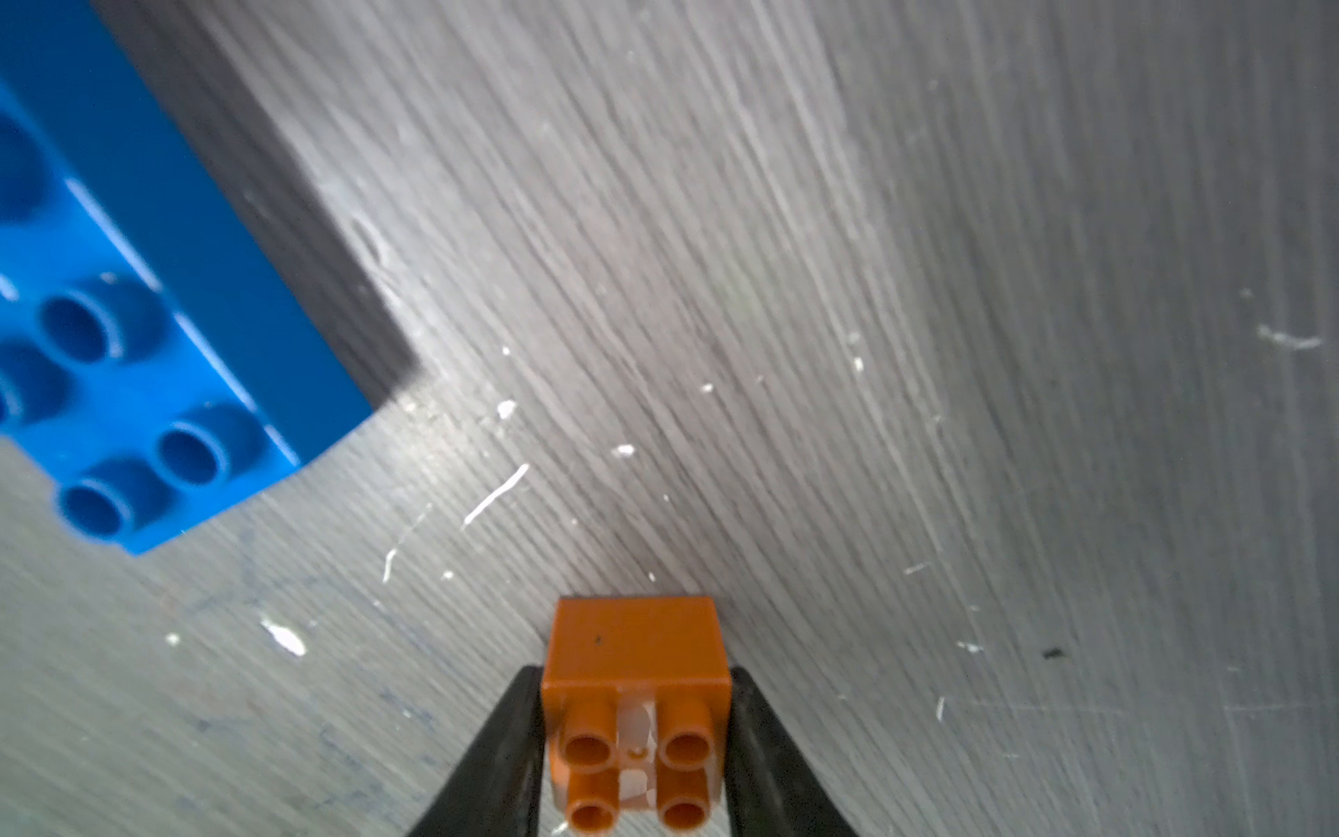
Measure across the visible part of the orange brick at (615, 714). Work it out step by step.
Real size ≈ 3.1 cm
Edge pixels: (545, 716), (728, 713)
Apparent size = √((728 − 545)² + (716 − 713)²) = 183 px
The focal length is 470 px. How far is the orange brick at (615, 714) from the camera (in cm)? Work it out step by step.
Distance from the camera = focal length × real size / apparent size = 470 × 3.1 / 183 = 8.0 cm
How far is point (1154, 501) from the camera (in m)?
0.086
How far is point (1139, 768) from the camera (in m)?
0.112
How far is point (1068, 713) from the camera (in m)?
0.105
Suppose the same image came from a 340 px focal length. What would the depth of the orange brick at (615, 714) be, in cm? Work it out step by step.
Distance from the camera = focal length × real size / apparent size = 340 × 3.1 / 183 = 5.8 cm
